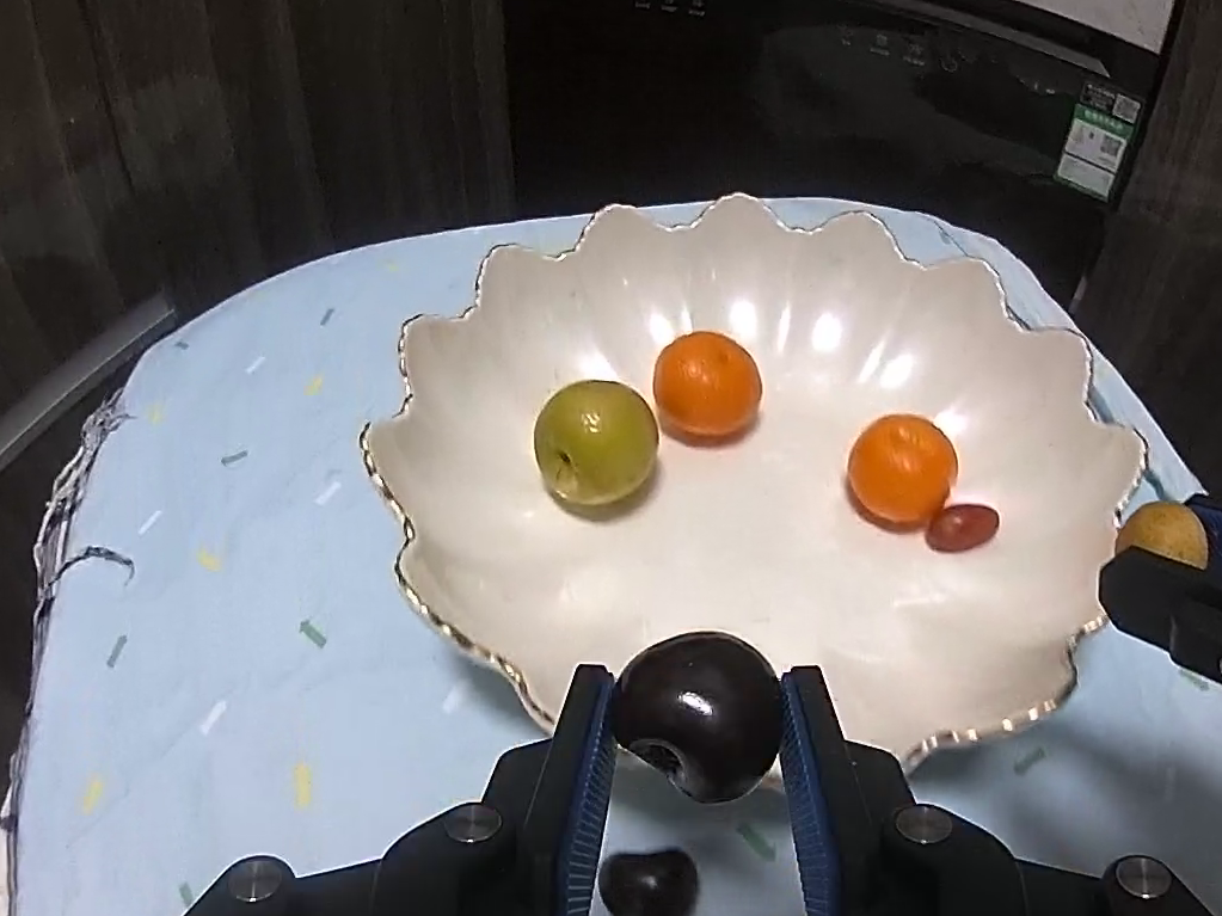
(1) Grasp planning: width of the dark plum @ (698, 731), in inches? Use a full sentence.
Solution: To fit around the dark plum @ (698, 731), the fingers should spread 1.1 in.
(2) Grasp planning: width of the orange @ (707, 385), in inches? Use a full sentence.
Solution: To fit around the orange @ (707, 385), the fingers should spread 1.8 in.
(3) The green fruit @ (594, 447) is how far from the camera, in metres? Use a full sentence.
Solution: The distance between the lens and the green fruit @ (594, 447) is 0.263 m.
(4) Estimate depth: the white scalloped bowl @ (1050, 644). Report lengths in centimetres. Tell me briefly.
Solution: The white scalloped bowl @ (1050, 644) sits 20.7 cm from the camera.
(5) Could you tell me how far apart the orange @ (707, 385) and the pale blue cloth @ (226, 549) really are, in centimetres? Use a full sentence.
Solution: From the orange @ (707, 385) to the pale blue cloth @ (226, 549) it is 21.9 cm.
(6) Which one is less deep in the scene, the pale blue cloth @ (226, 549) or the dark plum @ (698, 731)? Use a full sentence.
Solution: Between the pale blue cloth @ (226, 549) and the dark plum @ (698, 731), the lens is nearest to the dark plum.
